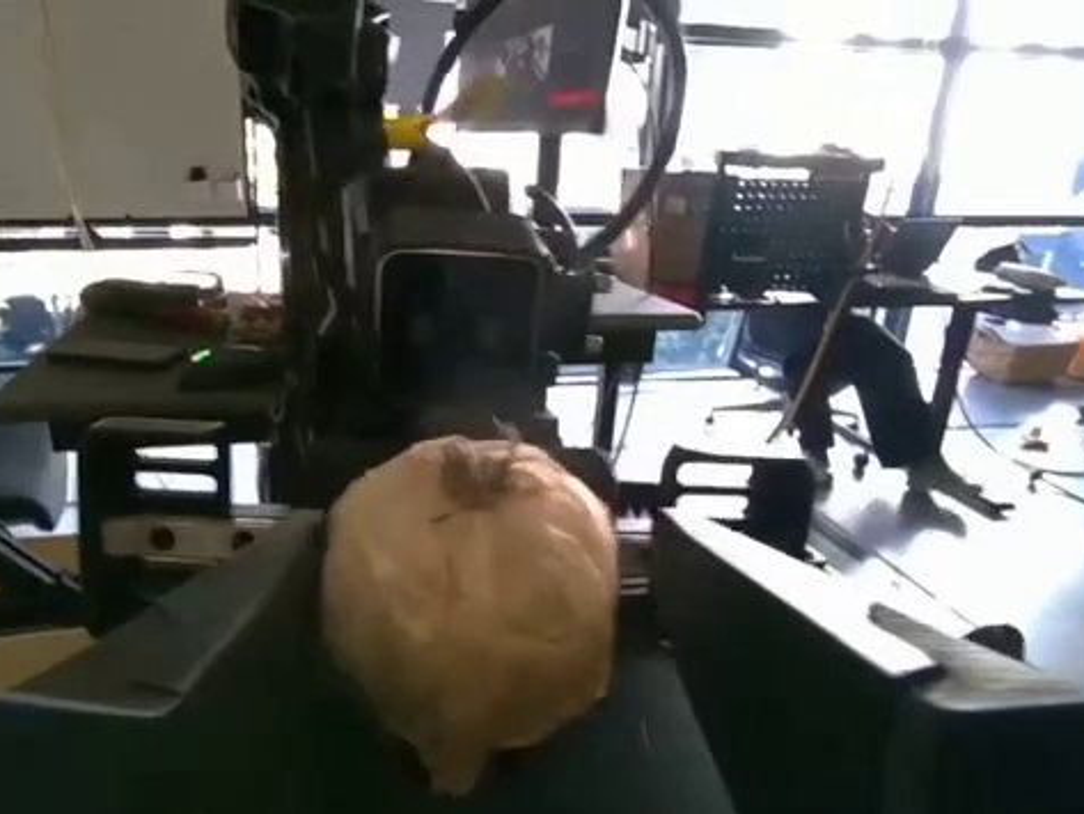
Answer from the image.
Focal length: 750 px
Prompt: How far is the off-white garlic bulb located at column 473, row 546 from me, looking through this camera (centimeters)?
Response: Approximately 9.7 centimetres.

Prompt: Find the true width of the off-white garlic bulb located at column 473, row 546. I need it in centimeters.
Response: Approximately 4.2 centimetres.

